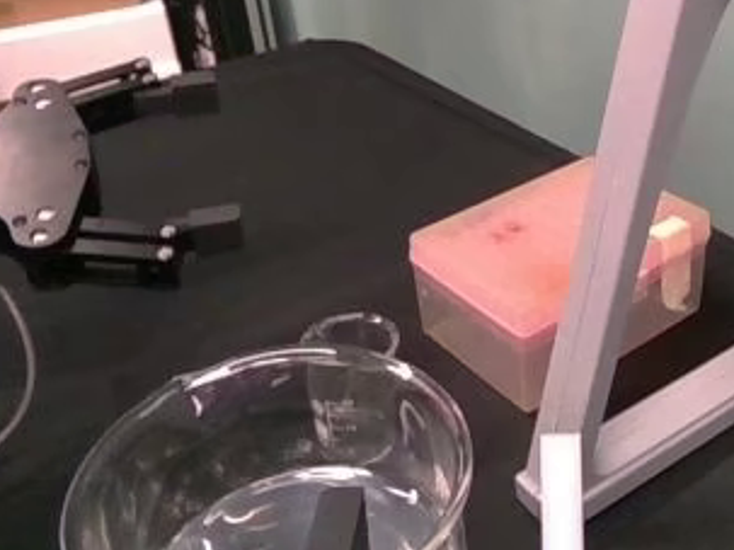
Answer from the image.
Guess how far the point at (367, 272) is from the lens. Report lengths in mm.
522 mm
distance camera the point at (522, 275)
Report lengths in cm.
40.9 cm
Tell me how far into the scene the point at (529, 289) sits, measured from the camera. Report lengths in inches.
15.7 in
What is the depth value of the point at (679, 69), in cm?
27.7 cm
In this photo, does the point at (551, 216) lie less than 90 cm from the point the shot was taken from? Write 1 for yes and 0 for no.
1
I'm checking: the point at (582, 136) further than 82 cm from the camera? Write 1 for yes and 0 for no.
1
